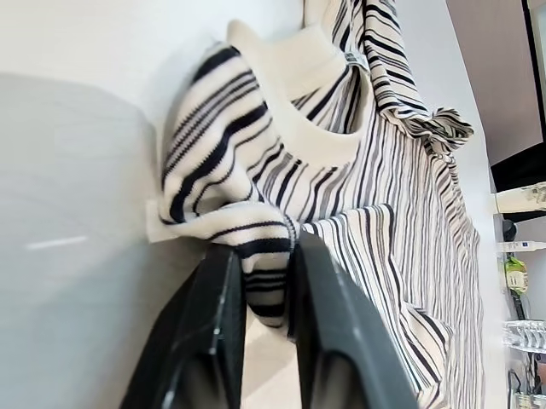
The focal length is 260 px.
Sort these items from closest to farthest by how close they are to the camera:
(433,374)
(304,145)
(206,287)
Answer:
(206,287) → (304,145) → (433,374)

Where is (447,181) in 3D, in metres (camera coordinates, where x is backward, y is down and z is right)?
(-0.319, -0.046, 0.216)

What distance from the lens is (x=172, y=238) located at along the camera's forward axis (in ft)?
0.27

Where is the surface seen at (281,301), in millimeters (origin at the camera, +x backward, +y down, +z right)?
(-79, 25, 3)

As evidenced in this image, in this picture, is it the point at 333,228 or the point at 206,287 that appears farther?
the point at 333,228

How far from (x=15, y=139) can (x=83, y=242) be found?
0.099ft

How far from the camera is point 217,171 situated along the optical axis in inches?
3.17

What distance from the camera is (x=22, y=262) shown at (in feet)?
0.21

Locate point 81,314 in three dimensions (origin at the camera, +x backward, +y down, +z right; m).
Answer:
(-0.070, 0.026, -0.051)

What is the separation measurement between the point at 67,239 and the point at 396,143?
0.24 m

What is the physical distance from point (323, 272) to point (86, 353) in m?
0.07

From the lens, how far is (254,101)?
0.09 meters

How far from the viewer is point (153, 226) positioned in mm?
79

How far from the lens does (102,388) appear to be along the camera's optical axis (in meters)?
0.07

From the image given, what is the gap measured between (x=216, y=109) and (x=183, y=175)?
22 millimetres

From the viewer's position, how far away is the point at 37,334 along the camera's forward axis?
2.51 inches

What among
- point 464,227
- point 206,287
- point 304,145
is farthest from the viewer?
point 464,227

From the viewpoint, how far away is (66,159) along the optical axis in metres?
0.07

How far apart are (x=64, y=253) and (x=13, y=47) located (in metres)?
0.06

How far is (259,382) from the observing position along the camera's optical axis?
0.327ft

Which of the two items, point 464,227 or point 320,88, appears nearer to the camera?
point 320,88

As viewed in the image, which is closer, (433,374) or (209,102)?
(209,102)

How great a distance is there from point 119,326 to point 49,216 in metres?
0.04
